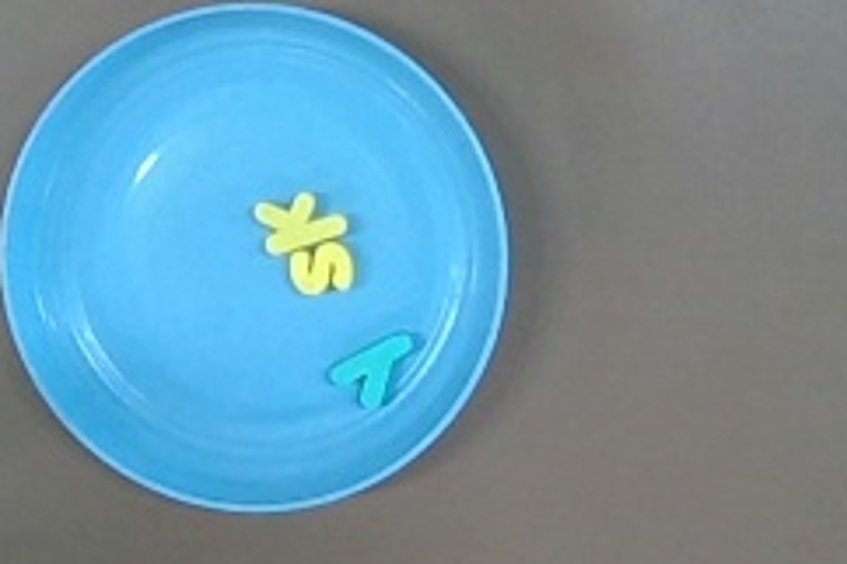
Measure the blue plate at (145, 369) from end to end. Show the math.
Physical span ≈ 19.9 cm
Opposite edges: (253, 5), (253, 513)
Span in the image = 513 - 5 = 508 px
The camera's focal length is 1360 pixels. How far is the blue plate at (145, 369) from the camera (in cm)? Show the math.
Depth = focal length * physical span / span in the image = 1360 * 19.9 / 508 = 53.3 cm
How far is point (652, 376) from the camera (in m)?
0.541
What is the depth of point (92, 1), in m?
0.549
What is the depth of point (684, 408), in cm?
54.1
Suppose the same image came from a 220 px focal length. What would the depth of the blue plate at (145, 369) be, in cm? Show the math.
Depth = focal length * physical span / span in the image = 220 * 19.9 / 508 = 8.6 cm
